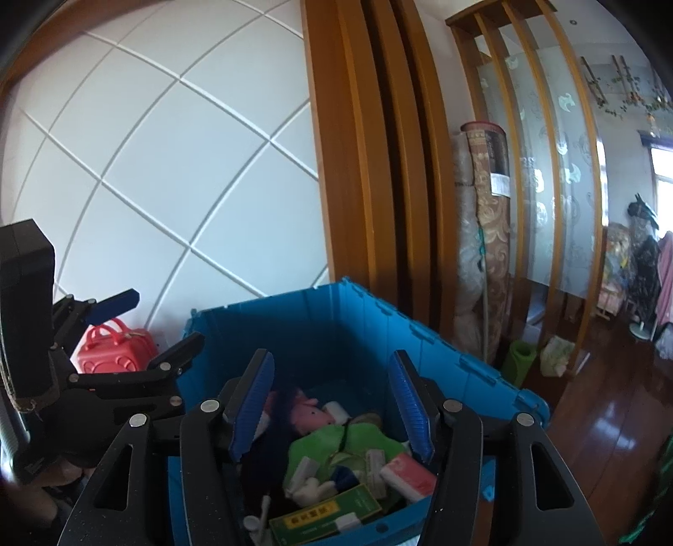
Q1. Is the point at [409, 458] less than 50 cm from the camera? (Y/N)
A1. Y

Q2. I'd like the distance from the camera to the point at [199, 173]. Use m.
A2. about 0.675 m

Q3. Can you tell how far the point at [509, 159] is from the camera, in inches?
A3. about 35.4 in

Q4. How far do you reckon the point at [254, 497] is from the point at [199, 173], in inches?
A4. about 33.0 in

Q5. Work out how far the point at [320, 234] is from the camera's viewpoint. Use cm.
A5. about 86.7 cm

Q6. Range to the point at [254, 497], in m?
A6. about 0.306 m

